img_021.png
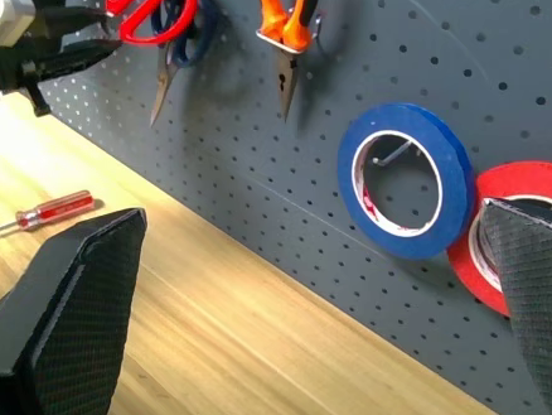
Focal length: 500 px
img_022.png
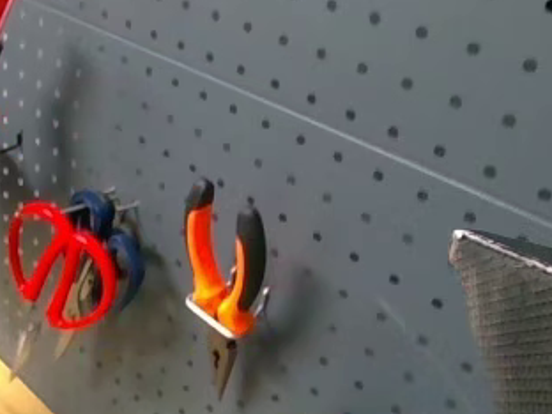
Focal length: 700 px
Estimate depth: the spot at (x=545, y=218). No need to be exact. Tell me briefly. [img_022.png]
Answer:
Looks like 32 cm.
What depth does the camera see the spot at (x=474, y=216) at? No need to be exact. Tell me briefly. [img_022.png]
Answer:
Somewhere near 34 cm.
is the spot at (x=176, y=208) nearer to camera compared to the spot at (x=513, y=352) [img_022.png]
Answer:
No.
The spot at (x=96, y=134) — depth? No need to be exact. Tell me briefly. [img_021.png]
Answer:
About 69 cm from the camera.
